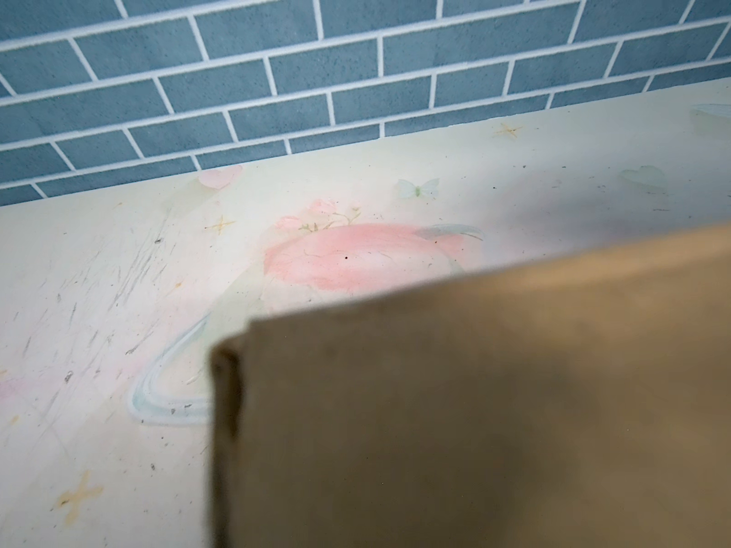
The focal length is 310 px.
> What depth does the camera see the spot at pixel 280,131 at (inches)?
About 16.0 in.
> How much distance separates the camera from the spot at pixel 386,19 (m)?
It's about 0.350 m away.
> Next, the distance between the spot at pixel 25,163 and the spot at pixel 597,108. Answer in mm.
Looks like 707 mm.
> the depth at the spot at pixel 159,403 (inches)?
7.2 in.
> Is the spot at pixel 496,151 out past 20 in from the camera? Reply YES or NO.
NO
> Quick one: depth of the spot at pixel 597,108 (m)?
Roughly 0.391 m.
